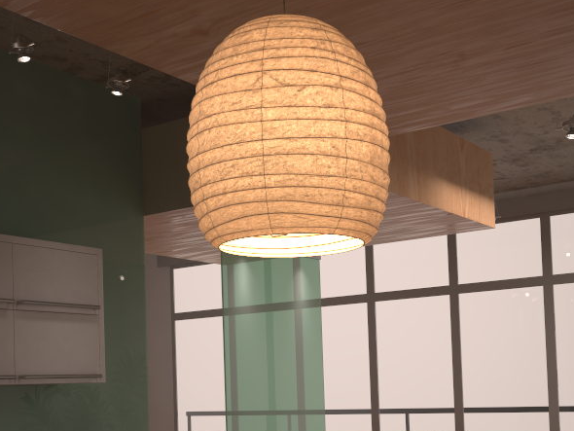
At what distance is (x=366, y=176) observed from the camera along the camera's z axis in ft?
5.41

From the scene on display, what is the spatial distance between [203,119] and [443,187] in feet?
14.3

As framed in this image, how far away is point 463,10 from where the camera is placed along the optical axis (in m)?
3.20

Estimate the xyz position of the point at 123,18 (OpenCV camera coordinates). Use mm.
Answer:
(-577, -683, 3195)

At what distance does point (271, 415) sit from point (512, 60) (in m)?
3.77

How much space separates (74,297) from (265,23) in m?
3.21

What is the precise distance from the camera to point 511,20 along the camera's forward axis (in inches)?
130

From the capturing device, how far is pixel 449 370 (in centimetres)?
899

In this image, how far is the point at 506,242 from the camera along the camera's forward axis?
29.0 ft

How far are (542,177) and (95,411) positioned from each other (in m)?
5.11

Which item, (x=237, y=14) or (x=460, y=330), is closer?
(x=237, y=14)

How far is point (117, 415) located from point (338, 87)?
13.3 ft

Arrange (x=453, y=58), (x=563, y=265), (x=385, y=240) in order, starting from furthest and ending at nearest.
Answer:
(x=563, y=265)
(x=385, y=240)
(x=453, y=58)

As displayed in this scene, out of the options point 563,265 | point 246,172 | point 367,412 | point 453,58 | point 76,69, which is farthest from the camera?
point 367,412

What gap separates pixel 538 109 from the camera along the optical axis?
20.7ft

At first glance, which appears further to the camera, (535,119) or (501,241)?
(501,241)

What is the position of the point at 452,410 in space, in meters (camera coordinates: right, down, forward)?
(1.76, 2.05, 8.89)

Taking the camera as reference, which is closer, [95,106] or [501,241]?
[95,106]

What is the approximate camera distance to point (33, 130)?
5089 millimetres

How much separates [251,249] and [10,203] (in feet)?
10.8

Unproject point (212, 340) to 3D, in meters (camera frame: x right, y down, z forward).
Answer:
(-0.96, 1.59, 10.95)

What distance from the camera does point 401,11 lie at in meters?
3.19

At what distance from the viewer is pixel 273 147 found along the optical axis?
5.24 feet
